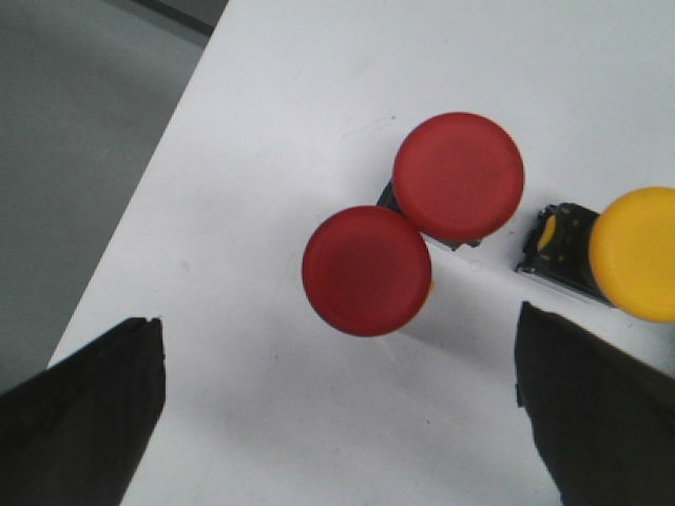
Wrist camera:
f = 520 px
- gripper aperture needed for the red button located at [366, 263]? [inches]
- 1.5 in
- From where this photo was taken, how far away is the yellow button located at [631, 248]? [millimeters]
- 151 mm
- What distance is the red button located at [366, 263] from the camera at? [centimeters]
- 15.4 cm
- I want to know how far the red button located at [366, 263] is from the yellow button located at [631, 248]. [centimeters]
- 7.6 cm
